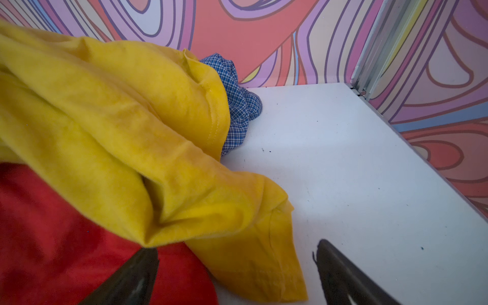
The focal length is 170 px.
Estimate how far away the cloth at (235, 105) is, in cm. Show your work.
True size ≈ 13.0 cm
Opposite edges: (225, 59), (243, 139)
Size in the image = √((243 − 225)² + (139 − 59)²) = 82 px
Distance from the camera = focal length × true size ÷ size in the image = 170 × 13.0 ÷ 82 = 27.0 cm
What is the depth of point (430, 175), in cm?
20.5
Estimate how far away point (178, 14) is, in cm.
32.4
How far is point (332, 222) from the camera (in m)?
0.173
